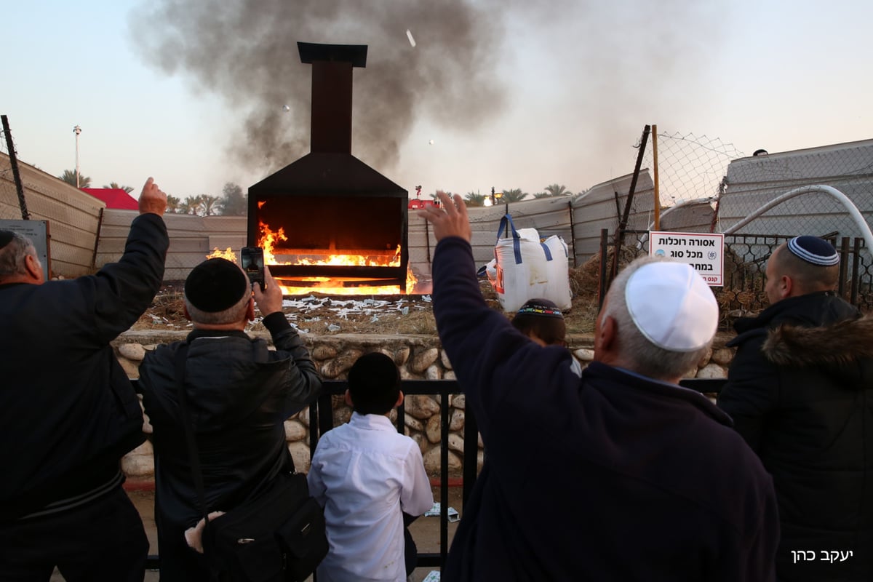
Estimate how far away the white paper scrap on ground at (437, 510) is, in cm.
399.5
